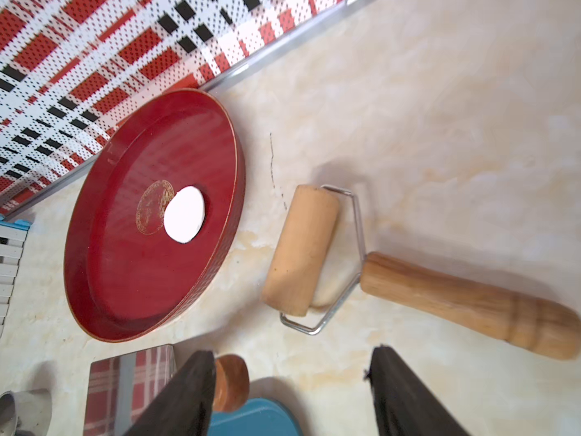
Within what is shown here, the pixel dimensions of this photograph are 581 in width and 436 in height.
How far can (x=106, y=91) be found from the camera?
0.436 meters

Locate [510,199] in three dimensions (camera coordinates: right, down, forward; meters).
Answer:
(0.152, -0.012, 0.191)

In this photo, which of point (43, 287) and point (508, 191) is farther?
point (43, 287)

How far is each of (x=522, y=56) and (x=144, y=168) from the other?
0.439 m

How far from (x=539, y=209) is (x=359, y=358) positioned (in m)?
0.154

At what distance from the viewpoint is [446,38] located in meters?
0.247

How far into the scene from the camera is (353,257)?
22.8 centimetres

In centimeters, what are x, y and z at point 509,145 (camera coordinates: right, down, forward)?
(15.9, -4.9, 20.1)

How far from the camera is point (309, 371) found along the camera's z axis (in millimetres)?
218

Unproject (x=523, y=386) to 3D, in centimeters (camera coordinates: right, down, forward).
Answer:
(13.6, 9.1, 16.3)

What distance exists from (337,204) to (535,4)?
0.723 ft

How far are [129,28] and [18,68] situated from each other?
0.579 ft

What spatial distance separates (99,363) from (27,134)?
420 millimetres

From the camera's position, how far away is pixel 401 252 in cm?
21.3

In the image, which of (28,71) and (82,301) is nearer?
(82,301)

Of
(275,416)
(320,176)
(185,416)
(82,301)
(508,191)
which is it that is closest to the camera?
(185,416)

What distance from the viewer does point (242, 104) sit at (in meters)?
0.346

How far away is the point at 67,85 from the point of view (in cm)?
41.6

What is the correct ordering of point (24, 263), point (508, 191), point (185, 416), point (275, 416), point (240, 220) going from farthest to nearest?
point (24, 263) > point (240, 220) > point (275, 416) > point (508, 191) > point (185, 416)

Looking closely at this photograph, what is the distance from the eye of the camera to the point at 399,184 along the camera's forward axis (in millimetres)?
228

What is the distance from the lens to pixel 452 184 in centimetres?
21.0

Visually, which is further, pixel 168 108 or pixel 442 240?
pixel 168 108

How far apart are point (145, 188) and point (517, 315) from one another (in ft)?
1.354
